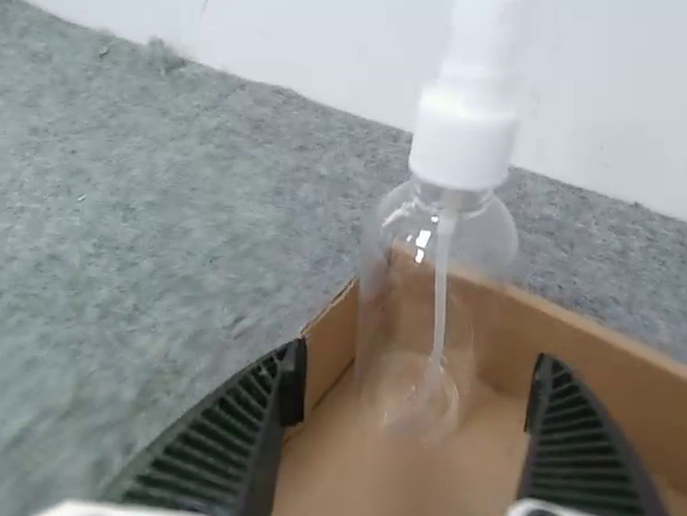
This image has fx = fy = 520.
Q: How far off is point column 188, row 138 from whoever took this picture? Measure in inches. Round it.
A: Roughly 17 in from the viewpoint.
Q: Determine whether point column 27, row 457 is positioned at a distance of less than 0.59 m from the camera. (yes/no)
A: yes
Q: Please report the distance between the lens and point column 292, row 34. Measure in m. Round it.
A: Looks like 0.44 m.
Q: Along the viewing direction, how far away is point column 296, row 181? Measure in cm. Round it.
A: The depth is 40 cm.
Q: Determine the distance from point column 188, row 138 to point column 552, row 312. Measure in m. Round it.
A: Estimated: 0.32 m.
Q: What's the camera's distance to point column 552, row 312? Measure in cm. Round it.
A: It's roughly 23 cm from the lens.
